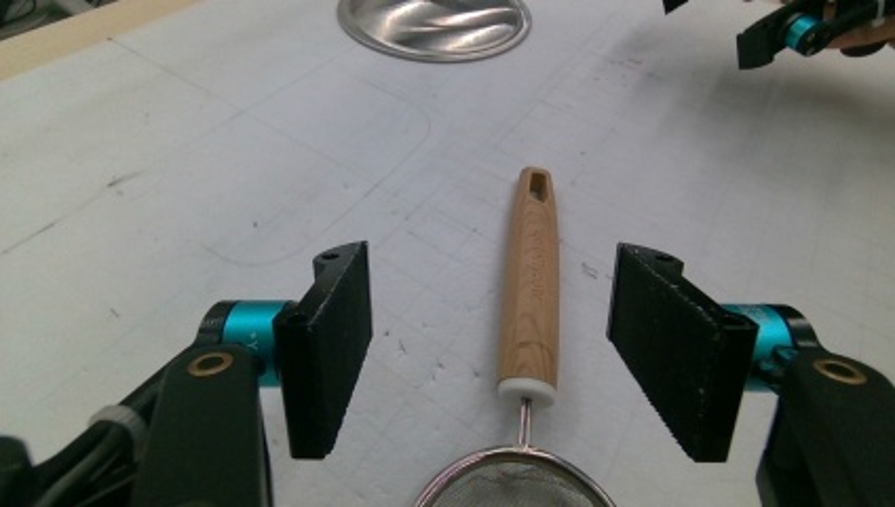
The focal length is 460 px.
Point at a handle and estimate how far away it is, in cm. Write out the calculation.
Location: (530, 320)
Opposite edges: (505, 284), (558, 287)
Apparent size = sqrt((558 - 505)**2 + (287 - 284)**2) = 53 px
True size ~ 2.1 cm
Distance = focal length * true size / apparent size = 460 * 2.1 / 53 = 18.2 cm
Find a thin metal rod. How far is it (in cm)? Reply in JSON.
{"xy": [526, 402], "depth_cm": 15.9}
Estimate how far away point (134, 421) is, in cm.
6.2
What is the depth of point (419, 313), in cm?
19.0
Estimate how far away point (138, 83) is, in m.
0.275
